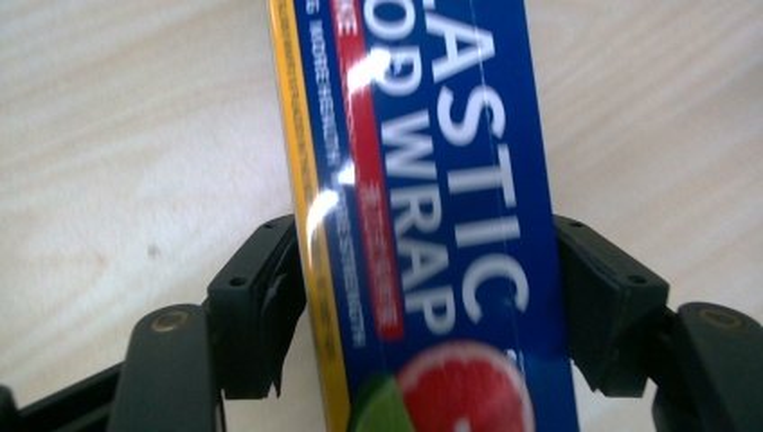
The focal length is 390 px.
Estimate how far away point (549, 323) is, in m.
0.074
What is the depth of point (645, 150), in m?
0.141
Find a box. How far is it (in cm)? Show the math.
Location: (405, 83)
Edges: (299, 231), (549, 198)
Size in the image = sqrt((549 - 299)**2 + (231 - 198)**2) = 252 px
True size ~ 4.7 cm
Depth = focal length * true size / size in the image = 390 * 4.7 / 252 = 7.3 cm
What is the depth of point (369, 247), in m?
0.069
